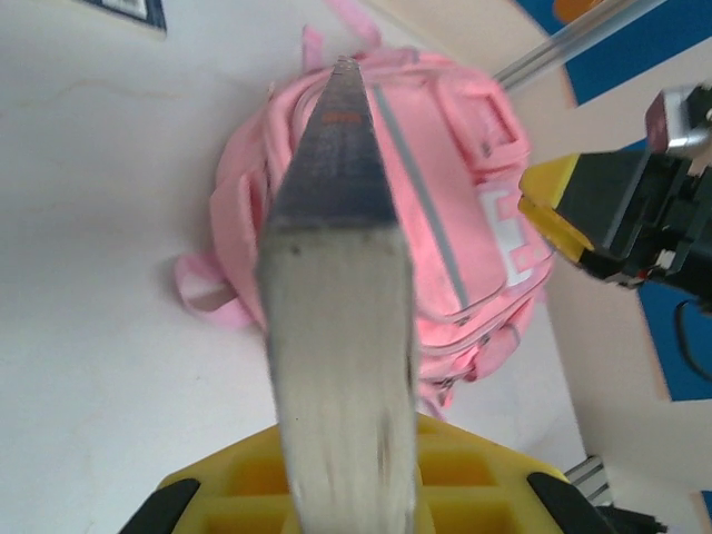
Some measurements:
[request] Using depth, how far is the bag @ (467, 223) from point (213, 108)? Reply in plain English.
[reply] distance from the bag @ (467, 223) to point (213, 108) is roughly 10.0 inches
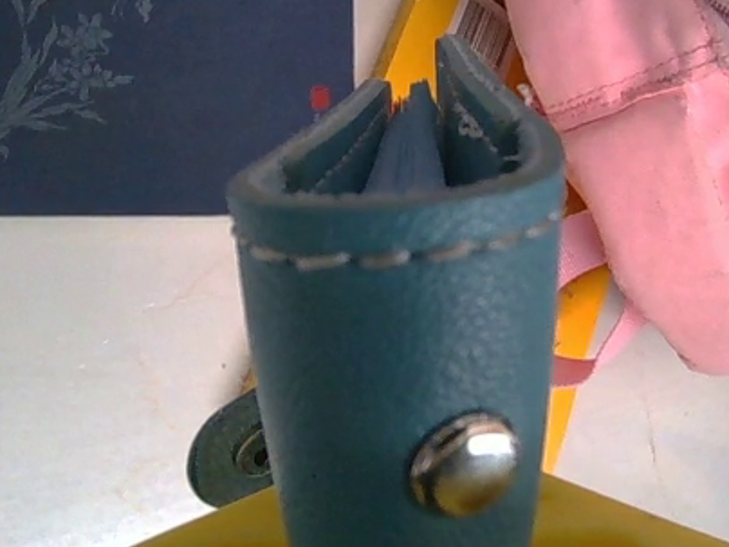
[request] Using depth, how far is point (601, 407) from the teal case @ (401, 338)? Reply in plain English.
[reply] distance from point (601, 407) to the teal case @ (401, 338) is roughly 13.1 inches
